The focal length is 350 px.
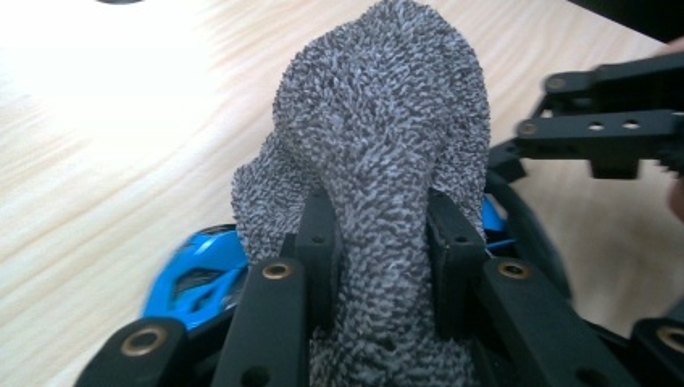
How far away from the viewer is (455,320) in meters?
0.07

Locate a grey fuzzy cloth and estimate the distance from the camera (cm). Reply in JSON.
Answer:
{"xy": [379, 137], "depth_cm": 8.6}

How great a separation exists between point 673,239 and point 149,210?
0.855 ft

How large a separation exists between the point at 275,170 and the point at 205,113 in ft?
0.32

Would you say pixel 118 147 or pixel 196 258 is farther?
pixel 118 147

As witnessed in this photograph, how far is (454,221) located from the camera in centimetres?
7.9

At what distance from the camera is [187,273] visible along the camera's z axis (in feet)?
0.41

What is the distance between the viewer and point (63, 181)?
0.16 meters

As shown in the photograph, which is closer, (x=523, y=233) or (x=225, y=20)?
(x=523, y=233)

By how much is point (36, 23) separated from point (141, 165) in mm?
134

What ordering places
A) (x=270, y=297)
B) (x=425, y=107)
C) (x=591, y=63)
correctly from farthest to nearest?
(x=591, y=63)
(x=425, y=107)
(x=270, y=297)

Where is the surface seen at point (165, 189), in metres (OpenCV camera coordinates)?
(-0.083, -0.002, 0.164)

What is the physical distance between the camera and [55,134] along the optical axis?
173 millimetres

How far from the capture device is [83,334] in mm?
129

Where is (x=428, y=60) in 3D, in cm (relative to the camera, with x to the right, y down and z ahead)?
(2.3, -3.6, 9.4)

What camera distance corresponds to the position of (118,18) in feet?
0.73

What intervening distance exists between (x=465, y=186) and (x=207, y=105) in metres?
0.15

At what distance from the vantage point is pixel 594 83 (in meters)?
0.14
